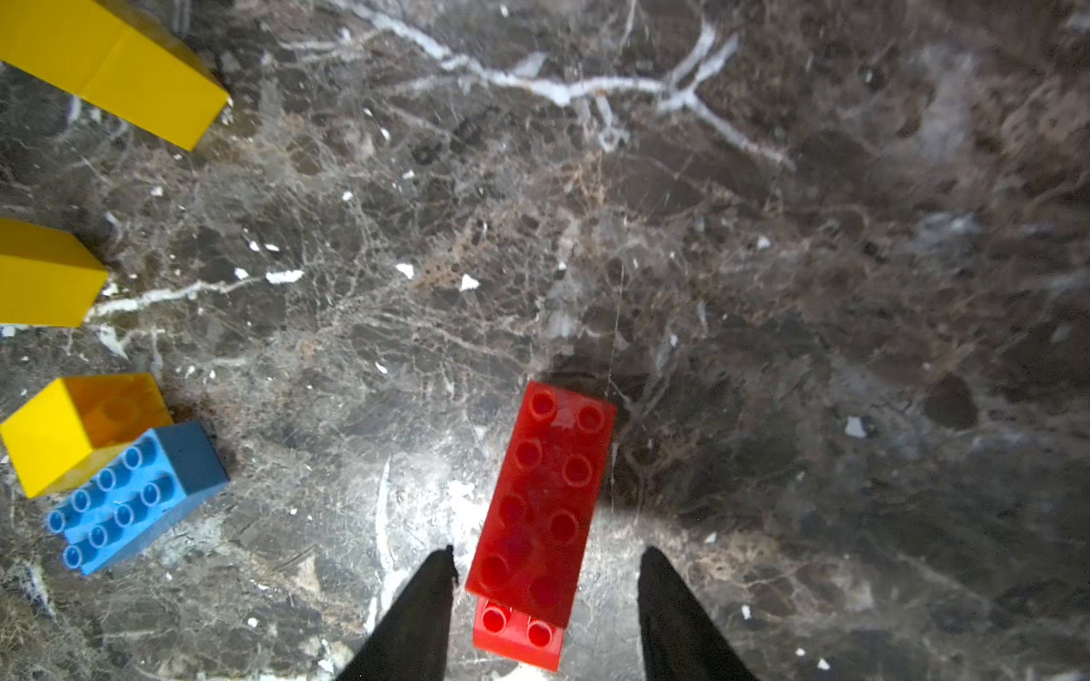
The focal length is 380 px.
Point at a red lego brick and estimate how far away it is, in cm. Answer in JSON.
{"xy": [524, 573], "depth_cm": 10.1}
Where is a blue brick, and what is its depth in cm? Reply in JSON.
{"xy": [164, 476], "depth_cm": 15.8}
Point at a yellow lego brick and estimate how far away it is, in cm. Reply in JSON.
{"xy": [88, 415], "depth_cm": 15.3}
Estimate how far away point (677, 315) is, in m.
0.143
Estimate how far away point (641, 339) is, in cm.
14.6
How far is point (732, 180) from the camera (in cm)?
14.0
